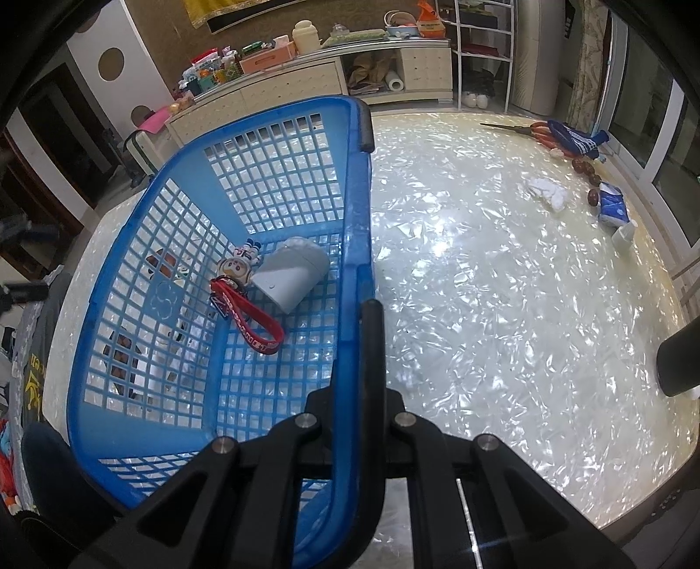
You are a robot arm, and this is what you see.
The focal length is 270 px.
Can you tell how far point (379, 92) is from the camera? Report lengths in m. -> Looks like 1.224 m.
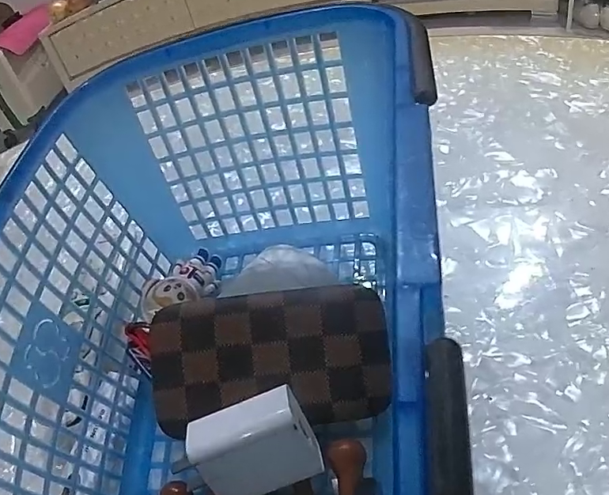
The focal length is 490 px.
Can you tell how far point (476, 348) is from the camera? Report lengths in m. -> Looks like 0.228 m.
